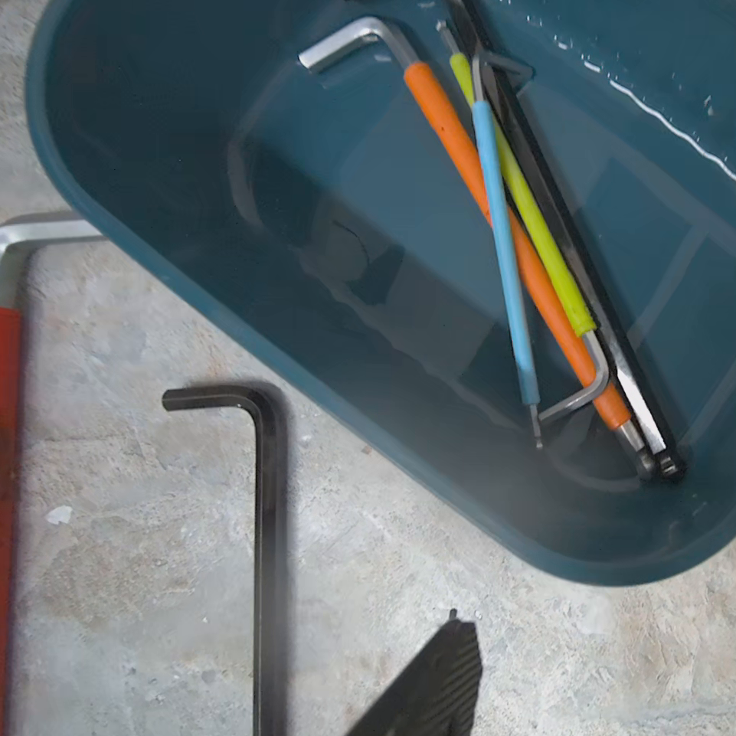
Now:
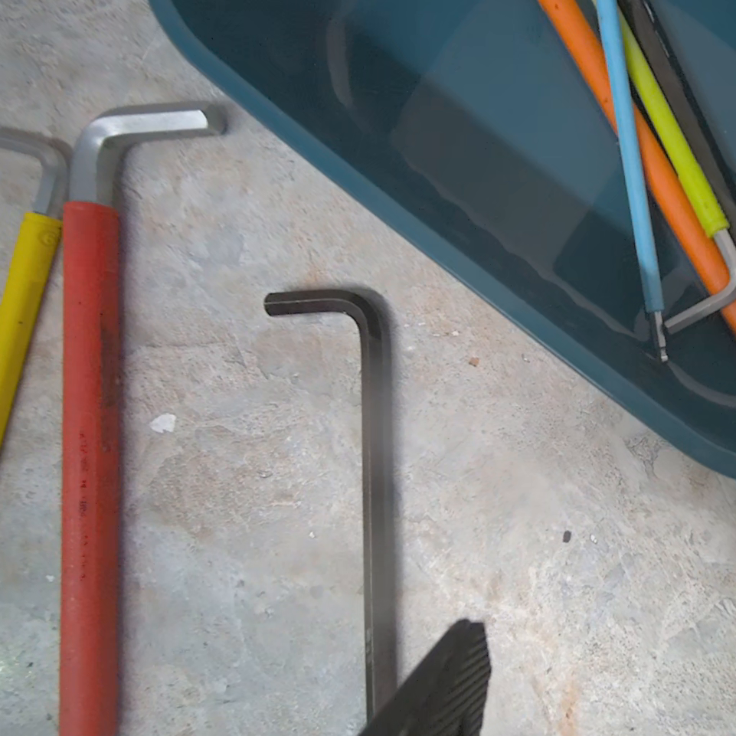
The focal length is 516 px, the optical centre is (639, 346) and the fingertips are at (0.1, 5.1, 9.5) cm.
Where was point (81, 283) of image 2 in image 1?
out of view
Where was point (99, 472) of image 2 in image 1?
out of view
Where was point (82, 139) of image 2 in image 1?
out of view
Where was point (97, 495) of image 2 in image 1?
out of view
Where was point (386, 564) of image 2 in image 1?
[274, 648]
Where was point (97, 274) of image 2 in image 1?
out of view
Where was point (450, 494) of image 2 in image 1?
[342, 576]
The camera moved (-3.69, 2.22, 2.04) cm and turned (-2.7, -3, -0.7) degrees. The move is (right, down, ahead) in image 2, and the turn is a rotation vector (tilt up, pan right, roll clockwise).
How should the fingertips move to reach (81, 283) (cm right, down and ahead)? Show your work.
In image 1: out of view, so can't triangulate
Depth by eye ≈ 18.8 cm
Right of the camera = (x − centre x) × depth / focal length = (81 − 639) × 18.8 / 516 = -20.3 cm
Down from the camera = (y − centre y) × depth / focal length = (283 − 346) × 18.8 / 516 = -2.3 cm
Offset = (right, down, depth) − fingertips = (-20.3, -2.3, 18.8) − (0.1, 5.1, 9.5) = (-20.4, -7.4, 9.3) cm
Between the fingers? no
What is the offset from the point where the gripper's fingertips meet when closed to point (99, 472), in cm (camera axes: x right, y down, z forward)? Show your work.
In image 1: out of view, so can't triangulate
Depth by eye ≈ 18.6 cm
Right of the camera ≈ -19.5 cm
Down from the camera ≈ 4.2 cm
Offset = (right, down, depth) − fingertips = (-19.5, 4.2, 18.6) − (0.1, 5.1, 9.5) = (-19.6, -0.9, 9.1) cm
Between the fingers? no
